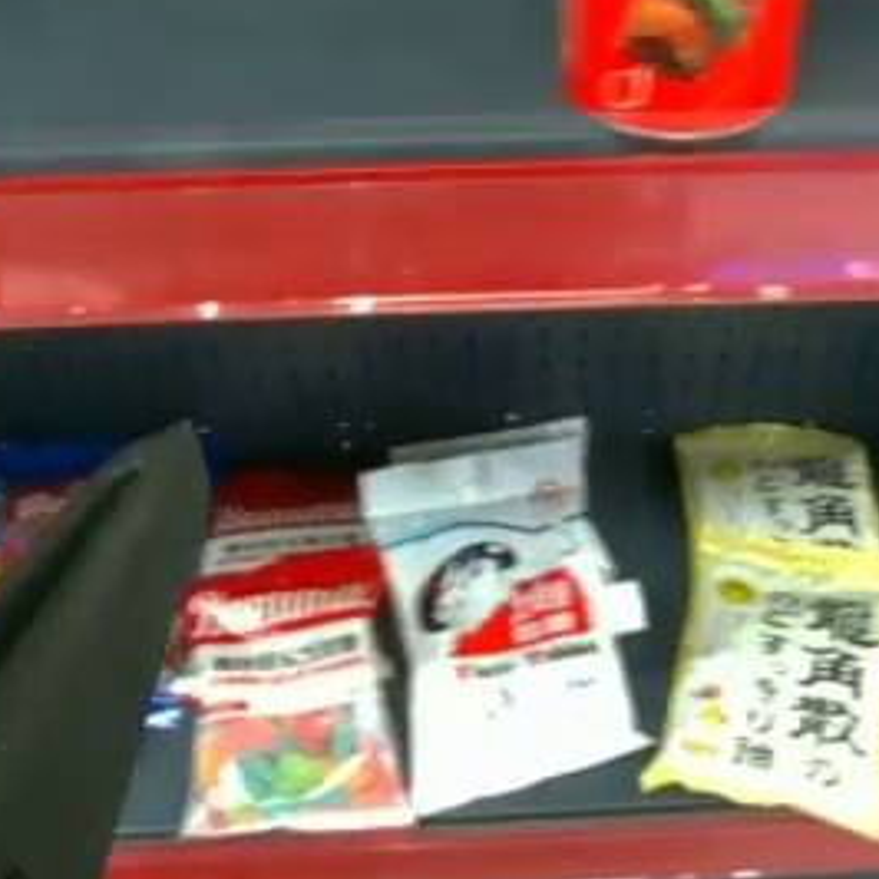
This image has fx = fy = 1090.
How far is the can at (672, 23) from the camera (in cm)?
28.4
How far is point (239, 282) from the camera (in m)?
0.302
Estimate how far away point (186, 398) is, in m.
0.752
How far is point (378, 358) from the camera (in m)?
0.737
